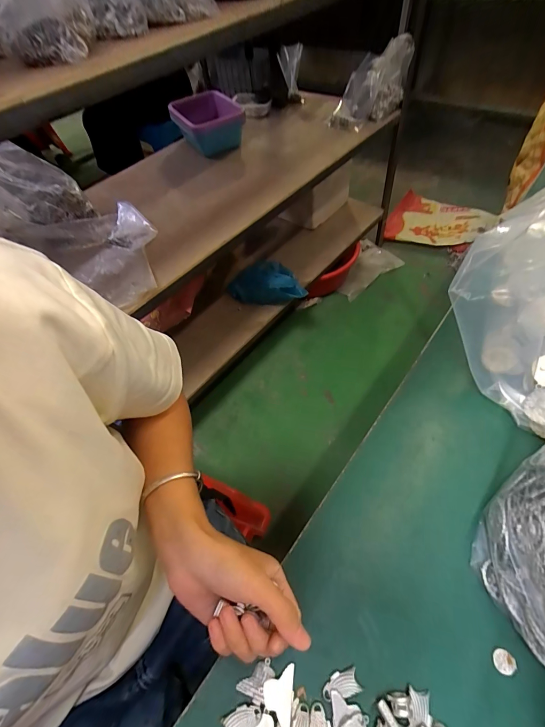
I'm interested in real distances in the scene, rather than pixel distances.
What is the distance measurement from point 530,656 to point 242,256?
133.9cm

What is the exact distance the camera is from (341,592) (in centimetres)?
29.1

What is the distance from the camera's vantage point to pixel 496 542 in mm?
278

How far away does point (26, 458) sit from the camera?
0.177m

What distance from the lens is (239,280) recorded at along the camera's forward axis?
1.157m

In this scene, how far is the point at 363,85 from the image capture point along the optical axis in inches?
39.83

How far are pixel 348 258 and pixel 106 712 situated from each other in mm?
1345

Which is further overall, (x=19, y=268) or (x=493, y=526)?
(x=493, y=526)

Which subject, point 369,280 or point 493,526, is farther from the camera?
point 369,280

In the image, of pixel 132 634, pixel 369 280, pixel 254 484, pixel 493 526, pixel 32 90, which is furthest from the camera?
pixel 369 280

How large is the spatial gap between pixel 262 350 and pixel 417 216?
1.055 m

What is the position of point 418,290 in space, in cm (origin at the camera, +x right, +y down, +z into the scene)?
(62.9, -31.5, 139.0)

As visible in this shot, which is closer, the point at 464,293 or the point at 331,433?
the point at 464,293

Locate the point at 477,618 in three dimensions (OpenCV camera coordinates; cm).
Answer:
(17.4, 21.5, 27.2)

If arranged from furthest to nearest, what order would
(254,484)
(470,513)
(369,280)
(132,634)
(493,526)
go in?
(369,280) > (254,484) > (132,634) > (470,513) > (493,526)

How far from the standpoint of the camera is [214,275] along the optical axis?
1234 mm

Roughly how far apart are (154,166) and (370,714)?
1289 mm

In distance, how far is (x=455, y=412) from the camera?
0.374 m

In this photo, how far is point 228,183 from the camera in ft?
3.106

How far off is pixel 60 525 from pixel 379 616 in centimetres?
26.7

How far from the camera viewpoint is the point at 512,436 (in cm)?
35.2

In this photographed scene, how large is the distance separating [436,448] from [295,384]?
0.915 meters

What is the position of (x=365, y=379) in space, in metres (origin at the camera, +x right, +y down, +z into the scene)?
(0.357, 0.063, 1.238)
